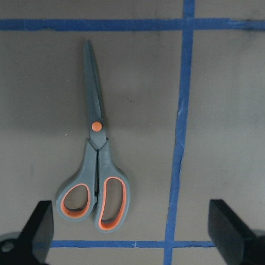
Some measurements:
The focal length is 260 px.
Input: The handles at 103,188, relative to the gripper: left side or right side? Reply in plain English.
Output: With the gripper as reference, the handles at 103,188 sit to the left.
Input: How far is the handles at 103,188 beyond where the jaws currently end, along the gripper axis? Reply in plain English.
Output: The forward offset of the handles at 103,188 from the gripper's fingertips along the approach axis is 10.3 centimetres.
